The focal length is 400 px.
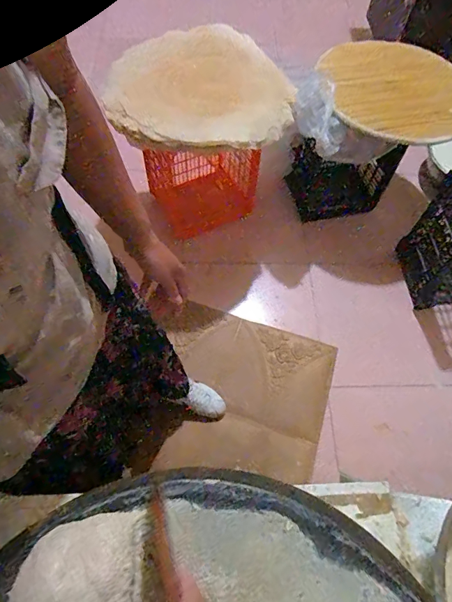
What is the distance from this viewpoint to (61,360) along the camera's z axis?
0.520 m

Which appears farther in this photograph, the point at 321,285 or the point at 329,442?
the point at 321,285

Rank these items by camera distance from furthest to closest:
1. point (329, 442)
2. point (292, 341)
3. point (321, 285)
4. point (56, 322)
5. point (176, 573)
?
point (321, 285) > point (292, 341) > point (329, 442) > point (56, 322) > point (176, 573)

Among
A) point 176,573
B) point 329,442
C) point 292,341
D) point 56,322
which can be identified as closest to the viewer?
point 176,573

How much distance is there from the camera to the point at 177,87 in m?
1.212

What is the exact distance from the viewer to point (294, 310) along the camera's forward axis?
1.425 metres

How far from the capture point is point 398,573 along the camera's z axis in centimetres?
38.8

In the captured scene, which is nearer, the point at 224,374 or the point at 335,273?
the point at 224,374

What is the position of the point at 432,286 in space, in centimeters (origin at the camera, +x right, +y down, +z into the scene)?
(72.2, -5.2, 140.9)

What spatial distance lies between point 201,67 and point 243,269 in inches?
25.83

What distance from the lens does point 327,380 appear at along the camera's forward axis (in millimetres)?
1251

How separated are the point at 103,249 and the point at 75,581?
0.444m

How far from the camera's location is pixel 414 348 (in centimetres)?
135.7

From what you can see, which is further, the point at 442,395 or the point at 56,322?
the point at 442,395

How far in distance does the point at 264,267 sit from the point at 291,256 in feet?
0.419

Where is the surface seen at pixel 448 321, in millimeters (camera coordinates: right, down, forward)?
(758, 70, 1371)

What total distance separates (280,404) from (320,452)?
0.177 meters

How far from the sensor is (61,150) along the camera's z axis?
28.5cm

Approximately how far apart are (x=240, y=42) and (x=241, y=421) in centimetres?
111.0

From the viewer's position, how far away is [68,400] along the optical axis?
0.573 meters

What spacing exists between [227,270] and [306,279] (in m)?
0.291

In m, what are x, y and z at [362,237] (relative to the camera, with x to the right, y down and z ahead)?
(0.506, -0.237, 1.495)

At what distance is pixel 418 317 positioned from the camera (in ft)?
4.564
